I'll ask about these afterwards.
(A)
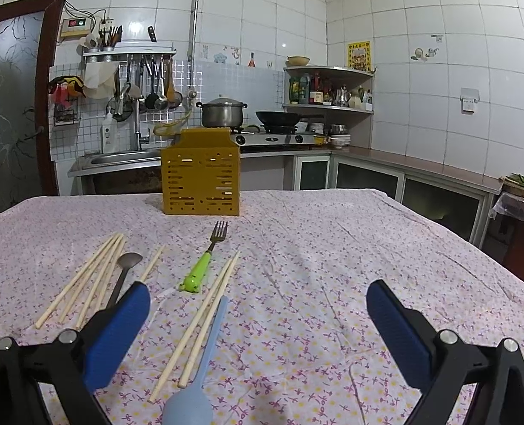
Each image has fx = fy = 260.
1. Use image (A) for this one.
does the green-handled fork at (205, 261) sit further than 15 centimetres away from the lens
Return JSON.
{"result": true}
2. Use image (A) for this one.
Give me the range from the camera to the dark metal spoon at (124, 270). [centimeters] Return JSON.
{"result_cm": 29.6}
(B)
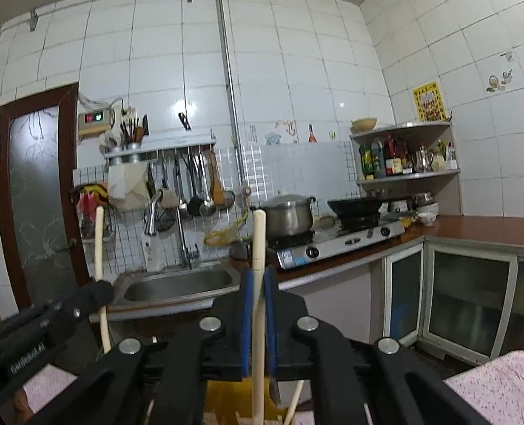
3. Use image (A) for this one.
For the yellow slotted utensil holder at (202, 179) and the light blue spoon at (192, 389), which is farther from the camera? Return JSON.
{"result": "yellow slotted utensil holder"}
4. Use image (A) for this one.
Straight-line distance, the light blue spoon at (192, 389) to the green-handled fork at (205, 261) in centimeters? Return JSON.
{"result_cm": 18.4}
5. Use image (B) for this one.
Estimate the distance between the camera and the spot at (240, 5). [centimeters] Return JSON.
{"result_cm": 143.0}
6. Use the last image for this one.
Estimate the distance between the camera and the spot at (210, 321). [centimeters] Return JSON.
{"result_cm": 8.0}
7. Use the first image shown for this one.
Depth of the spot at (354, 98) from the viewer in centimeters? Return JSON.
{"result_cm": 183.2}
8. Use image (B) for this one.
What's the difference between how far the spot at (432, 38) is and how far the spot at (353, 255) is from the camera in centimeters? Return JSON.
{"result_cm": 18.8}
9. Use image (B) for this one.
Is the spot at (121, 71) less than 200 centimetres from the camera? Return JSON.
{"result": true}
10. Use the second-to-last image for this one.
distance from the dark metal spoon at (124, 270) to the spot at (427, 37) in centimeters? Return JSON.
{"result_cm": 220.1}
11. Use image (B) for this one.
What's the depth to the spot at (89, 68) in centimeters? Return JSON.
{"result_cm": 114.0}
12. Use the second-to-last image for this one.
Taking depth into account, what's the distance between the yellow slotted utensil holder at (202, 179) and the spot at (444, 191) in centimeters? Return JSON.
{"result_cm": 123.8}
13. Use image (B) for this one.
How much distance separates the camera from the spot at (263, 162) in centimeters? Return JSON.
{"result_cm": 150.1}
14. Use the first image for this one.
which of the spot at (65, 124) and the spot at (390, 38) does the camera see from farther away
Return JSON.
{"result": "spot at (390, 38)"}
